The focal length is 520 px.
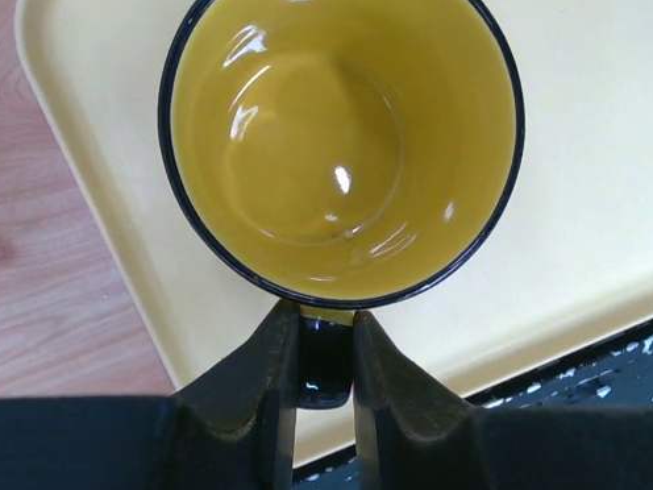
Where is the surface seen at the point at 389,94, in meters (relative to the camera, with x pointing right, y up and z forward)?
(0.020, 0.049, 0.167)

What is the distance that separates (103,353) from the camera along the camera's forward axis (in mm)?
214

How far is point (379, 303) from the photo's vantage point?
13.6cm

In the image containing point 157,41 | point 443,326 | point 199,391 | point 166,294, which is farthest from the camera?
point 443,326

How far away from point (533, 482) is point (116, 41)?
0.655 feet

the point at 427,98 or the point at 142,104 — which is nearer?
the point at 427,98

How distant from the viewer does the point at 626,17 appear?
8.73 inches

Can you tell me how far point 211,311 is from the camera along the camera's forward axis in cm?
21.6

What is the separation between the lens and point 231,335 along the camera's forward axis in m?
0.22

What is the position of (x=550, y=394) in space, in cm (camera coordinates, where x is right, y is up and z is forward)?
(11.6, -7.7, 26.2)

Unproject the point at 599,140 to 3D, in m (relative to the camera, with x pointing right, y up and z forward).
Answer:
(0.124, 0.048, 0.232)

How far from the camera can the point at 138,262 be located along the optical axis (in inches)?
8.09

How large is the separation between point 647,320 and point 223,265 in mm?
202

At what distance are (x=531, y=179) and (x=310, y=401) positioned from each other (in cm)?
15.2

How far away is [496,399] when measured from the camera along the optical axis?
25.7cm

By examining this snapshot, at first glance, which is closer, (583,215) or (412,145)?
(412,145)

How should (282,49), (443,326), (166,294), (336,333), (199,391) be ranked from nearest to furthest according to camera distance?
1. (199,391)
2. (336,333)
3. (282,49)
4. (166,294)
5. (443,326)

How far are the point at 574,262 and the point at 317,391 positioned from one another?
0.17 meters

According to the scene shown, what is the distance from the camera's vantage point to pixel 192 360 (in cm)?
21.9

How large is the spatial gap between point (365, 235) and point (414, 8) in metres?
0.07

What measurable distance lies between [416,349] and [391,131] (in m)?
0.11

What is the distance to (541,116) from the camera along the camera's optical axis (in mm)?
224

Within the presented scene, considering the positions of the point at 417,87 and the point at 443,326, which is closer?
the point at 417,87
